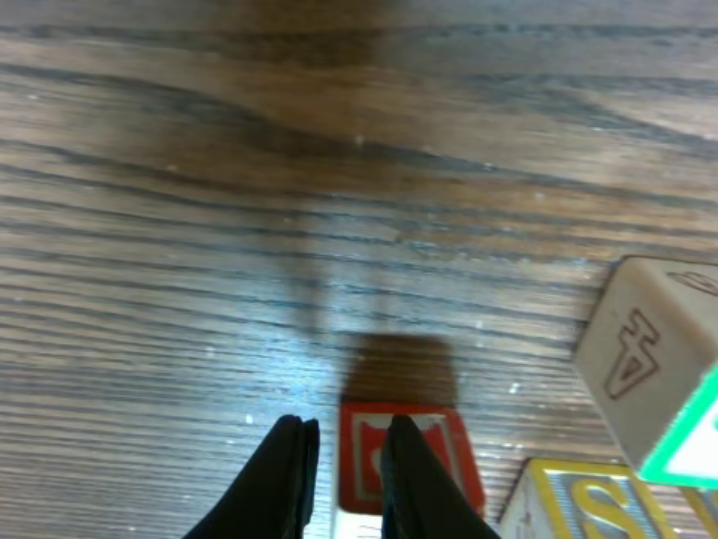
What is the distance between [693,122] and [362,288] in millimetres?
67

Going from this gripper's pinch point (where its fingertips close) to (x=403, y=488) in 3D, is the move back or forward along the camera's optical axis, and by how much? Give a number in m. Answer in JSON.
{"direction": "back", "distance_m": 0.025}

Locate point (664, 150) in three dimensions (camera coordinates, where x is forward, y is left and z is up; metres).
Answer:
(0.090, -0.055, 0.021)

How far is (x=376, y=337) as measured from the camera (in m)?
0.109

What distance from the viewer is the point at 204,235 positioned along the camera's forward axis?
9.5 cm

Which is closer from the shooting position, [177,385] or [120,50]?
[120,50]

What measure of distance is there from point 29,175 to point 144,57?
3.3 cm

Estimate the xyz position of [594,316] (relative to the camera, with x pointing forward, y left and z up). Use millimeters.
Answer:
(106, -50, -10)

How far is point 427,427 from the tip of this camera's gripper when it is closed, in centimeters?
2.9

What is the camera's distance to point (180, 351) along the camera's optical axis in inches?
4.32

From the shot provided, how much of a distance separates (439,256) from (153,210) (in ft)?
0.188

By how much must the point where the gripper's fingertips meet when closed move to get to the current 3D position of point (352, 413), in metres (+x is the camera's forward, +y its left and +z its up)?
(0.020, -0.004, 0.000)

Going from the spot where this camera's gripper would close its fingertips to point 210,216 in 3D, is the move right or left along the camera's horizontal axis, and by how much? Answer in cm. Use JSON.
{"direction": "left", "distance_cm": 2.3}

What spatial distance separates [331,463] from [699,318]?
90 mm

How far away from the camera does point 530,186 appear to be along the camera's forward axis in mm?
93

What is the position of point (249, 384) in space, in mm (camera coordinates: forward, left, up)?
(115, 26, -27)

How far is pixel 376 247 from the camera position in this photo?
9.8 centimetres

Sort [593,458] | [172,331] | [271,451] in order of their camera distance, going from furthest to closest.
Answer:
[593,458], [172,331], [271,451]

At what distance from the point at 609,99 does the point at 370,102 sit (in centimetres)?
4.1

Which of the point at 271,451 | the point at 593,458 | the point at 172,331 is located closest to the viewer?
the point at 271,451

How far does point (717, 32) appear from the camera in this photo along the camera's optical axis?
0.264 feet

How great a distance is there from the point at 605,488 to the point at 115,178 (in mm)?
134

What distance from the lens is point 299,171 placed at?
90 mm

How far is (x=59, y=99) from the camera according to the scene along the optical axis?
0.082 m

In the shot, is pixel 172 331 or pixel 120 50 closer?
pixel 120 50

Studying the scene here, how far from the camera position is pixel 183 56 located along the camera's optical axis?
0.079 m

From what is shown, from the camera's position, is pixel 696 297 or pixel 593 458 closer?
pixel 696 297
